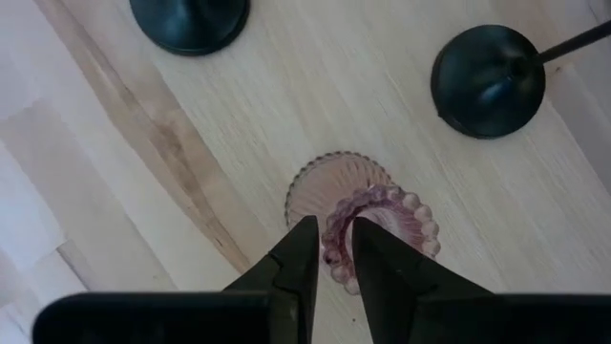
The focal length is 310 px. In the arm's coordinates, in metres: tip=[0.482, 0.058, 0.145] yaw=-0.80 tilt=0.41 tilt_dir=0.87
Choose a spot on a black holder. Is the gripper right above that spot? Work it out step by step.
Black holder: pixel (489, 72)
Spot straight below the gripper: (328, 208)
Gap right in the picture ≈ 0.109 m
Gap up in the picture ≈ 0.094 m
Picture right, in the arm's axes = (cos(yaw), sin(yaw)) = (cos(-0.80), sin(-0.80)) = (0.697, -0.717)
Picture up, in the arm's axes = (-sin(yaw), cos(yaw)) = (0.717, 0.697)
Move = gap right × picture right + gap up × picture up = 0.109 × (0.697, -0.717) + 0.094 × (0.717, 0.697) = (0.143, -0.013) m
Target = tip + move = (0.482, 0.058) + (0.143, -0.013) = (0.625, 0.045) m
Distance to move = √(0.143² + (-0.013)²) = 0.144 m
Lined up (within 0.02 m)? 0.144 ≥ 0.02, so no
